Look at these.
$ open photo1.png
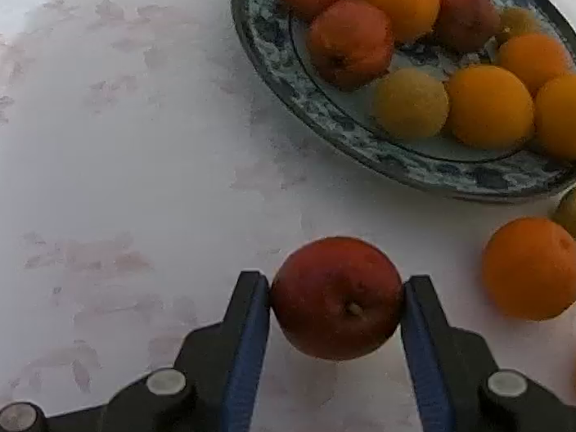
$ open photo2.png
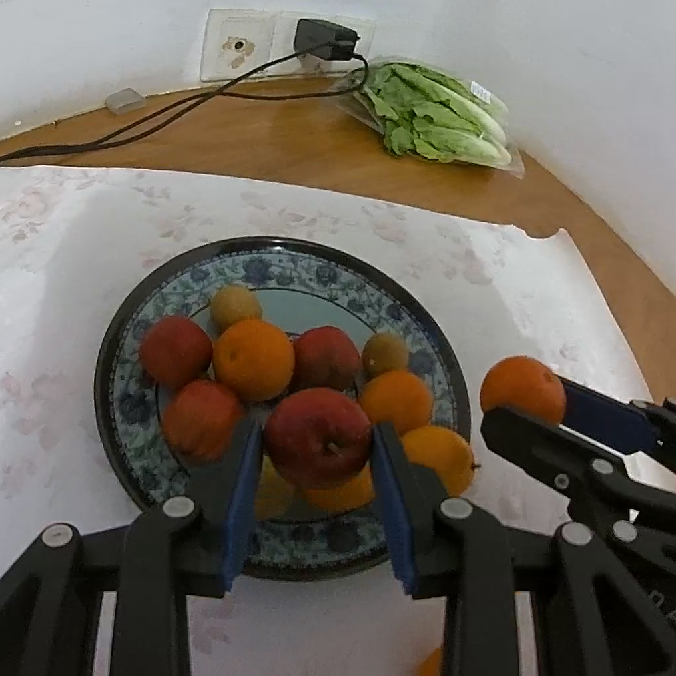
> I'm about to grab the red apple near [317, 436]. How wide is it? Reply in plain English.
roughly 3.0 cm
